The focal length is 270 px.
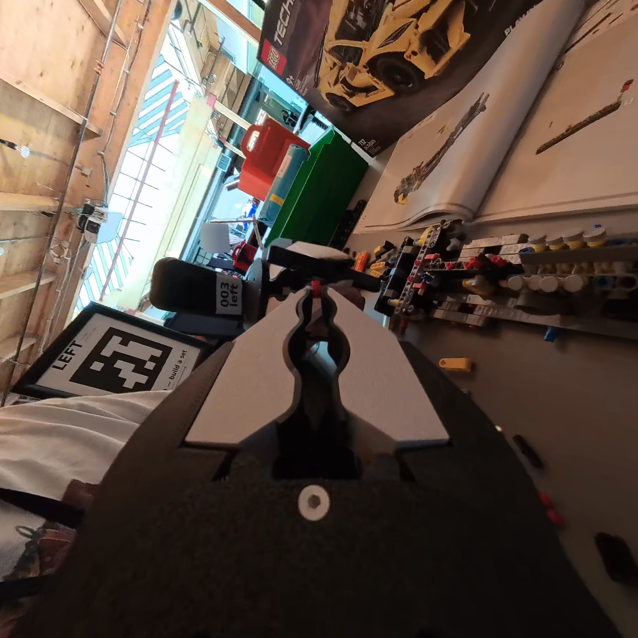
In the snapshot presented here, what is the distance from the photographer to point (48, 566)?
0.717ft

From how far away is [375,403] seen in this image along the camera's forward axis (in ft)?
0.240

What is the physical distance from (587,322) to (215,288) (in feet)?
0.874

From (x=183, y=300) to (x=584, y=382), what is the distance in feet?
0.906

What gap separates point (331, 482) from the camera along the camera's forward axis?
0.052m

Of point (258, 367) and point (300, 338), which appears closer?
point (258, 367)

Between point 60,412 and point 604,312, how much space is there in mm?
528

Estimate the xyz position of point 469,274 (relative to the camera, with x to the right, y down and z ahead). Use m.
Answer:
(0.112, -0.033, 0.199)

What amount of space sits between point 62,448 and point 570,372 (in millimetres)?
464

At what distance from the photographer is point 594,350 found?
0.139 meters

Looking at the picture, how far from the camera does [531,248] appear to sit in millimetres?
158

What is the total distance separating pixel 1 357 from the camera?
13.133 ft

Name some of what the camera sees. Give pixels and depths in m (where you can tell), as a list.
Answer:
- green bin [321, 189]: 0.540 m
- red pin [315, 286]
- long grey assembly [483, 276]: 0.185 m

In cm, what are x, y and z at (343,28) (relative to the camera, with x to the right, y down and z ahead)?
(3.2, -37.1, 34.1)

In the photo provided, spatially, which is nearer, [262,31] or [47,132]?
[262,31]

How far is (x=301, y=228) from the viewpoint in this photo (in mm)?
558

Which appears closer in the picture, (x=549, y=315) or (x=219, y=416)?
(x=219, y=416)

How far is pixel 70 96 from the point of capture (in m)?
3.481
